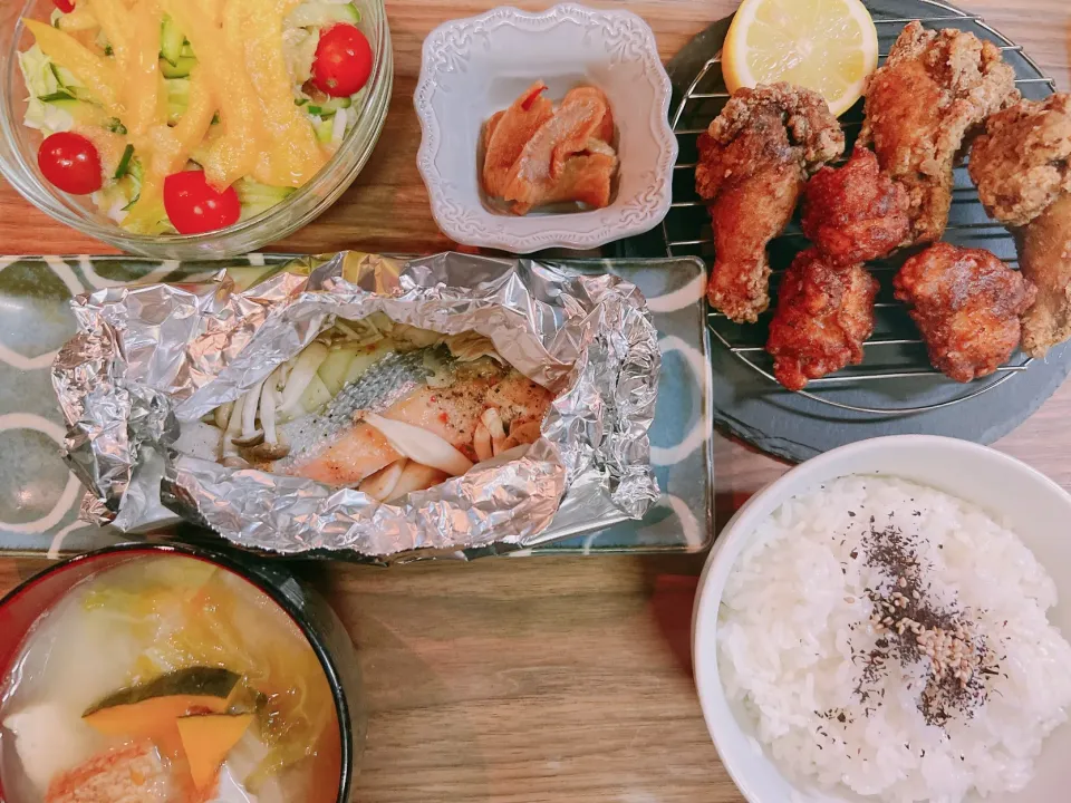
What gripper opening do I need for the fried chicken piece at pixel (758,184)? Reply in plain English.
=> Around 3.6 centimeters across.
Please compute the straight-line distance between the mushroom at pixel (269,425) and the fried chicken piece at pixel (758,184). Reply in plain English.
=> approx 18.6 centimeters
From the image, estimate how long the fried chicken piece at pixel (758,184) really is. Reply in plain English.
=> About 8.0 centimeters.
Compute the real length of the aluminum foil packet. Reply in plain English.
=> About 18.7 centimeters.
